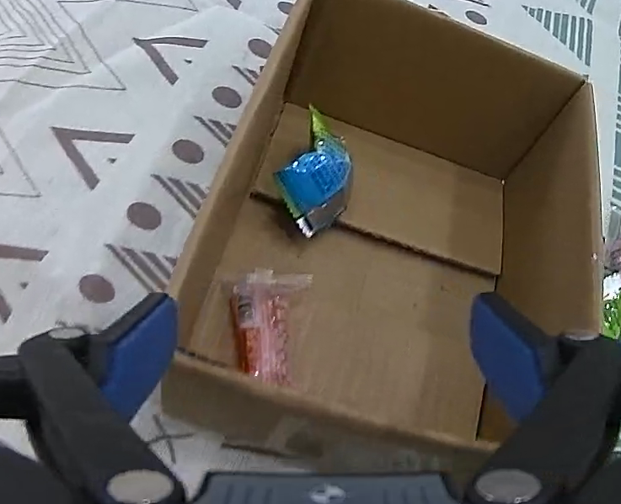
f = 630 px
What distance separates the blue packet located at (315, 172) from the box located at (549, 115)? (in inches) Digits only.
5.1
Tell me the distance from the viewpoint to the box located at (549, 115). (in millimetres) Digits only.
304
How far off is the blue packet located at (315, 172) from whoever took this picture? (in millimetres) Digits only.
282
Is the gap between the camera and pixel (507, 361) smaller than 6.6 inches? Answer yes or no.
yes
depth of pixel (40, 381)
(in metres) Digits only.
0.084
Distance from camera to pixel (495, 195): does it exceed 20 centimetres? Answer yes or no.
yes
